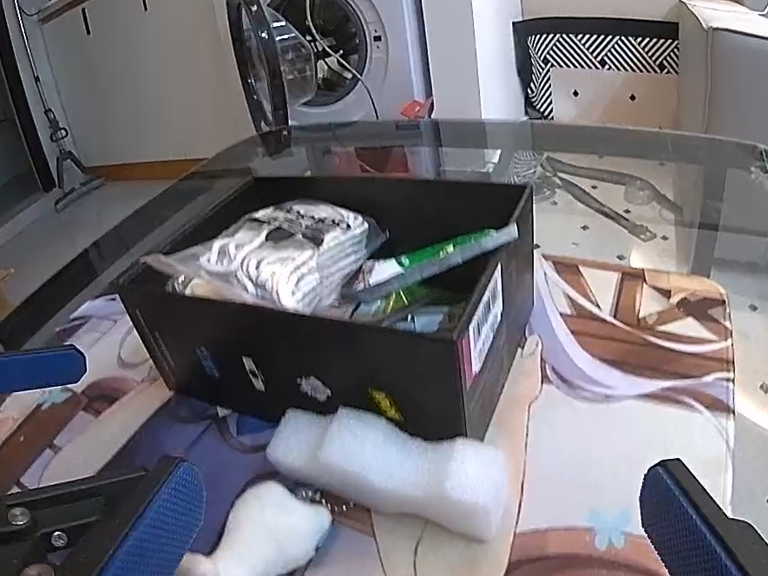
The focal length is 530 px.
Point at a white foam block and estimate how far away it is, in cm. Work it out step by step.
Position in the image: (365, 457)
Endpoints: (291, 438), (506, 498)
Apparent size = √((506 - 291)² + (498 - 438)²) = 223 px
Real size ≈ 8.3 cm
Depth = focal length × real size / apparent size = 530 × 8.3 / 223 = 19.7 cm
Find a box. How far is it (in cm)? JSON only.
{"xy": [250, 359], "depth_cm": 21.7}
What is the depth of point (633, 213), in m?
0.391
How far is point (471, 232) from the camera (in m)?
0.272
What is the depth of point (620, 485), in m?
0.195
